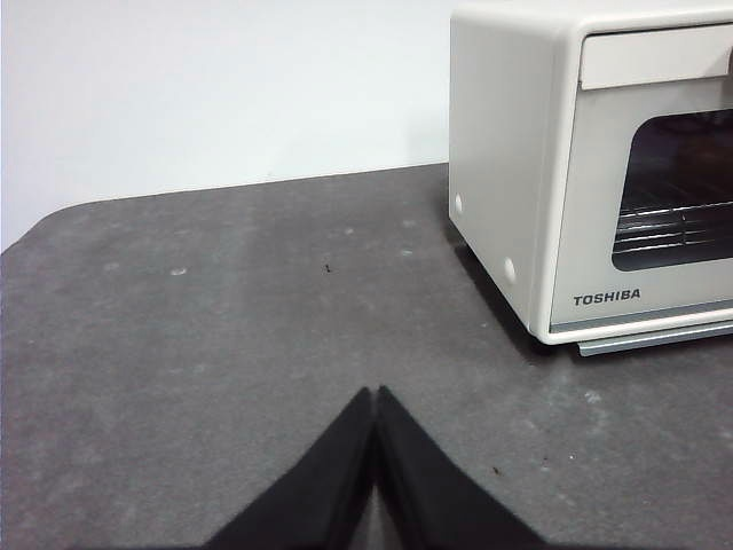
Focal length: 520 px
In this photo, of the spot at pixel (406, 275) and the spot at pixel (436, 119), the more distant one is the spot at pixel (436, 119).
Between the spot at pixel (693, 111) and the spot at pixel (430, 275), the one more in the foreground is the spot at pixel (693, 111).
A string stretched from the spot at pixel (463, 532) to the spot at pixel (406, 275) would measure 40.0 cm.
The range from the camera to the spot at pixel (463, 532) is 6.6 cm.
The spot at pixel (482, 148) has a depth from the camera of 37.1 cm.
